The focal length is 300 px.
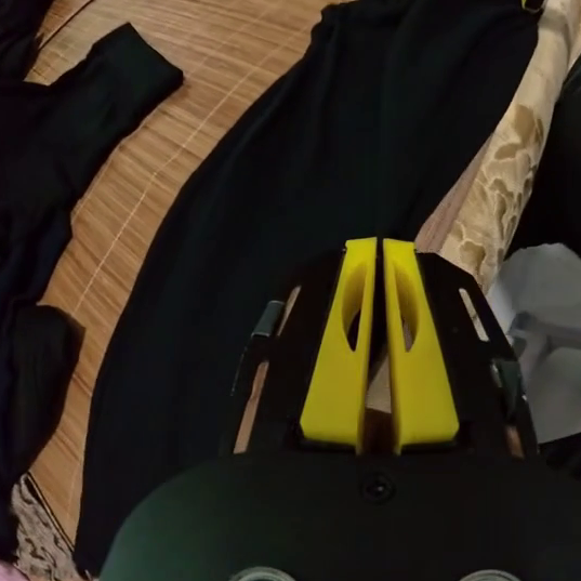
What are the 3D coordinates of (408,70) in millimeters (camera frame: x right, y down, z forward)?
(139, -286, 309)

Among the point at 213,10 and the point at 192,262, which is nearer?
the point at 192,262

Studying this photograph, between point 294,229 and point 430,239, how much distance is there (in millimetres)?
140

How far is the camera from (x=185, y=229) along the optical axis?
1.055 ft

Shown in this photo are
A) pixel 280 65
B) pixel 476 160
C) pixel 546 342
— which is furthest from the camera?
pixel 546 342

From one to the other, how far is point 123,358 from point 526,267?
4.137ft

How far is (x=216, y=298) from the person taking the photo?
30.8cm

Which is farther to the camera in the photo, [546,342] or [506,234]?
[546,342]

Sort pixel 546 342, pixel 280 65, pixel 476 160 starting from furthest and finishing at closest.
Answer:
pixel 546 342 → pixel 280 65 → pixel 476 160

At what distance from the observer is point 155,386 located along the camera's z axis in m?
0.31

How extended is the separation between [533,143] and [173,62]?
55.7 cm

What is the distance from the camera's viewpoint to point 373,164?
0.30 metres

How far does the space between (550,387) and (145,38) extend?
155.8 centimetres

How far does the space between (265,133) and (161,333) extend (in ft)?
0.79

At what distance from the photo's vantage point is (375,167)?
0.30m

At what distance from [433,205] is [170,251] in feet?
0.94

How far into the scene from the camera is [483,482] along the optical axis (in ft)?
0.15

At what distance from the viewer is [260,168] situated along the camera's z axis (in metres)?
0.31

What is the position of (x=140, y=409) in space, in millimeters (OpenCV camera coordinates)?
(-167, 128, 307)

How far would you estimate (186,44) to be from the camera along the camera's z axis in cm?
38.2

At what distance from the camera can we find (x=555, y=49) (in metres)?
0.29

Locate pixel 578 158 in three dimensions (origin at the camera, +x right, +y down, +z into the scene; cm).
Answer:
(43.1, -19.7, 29.2)
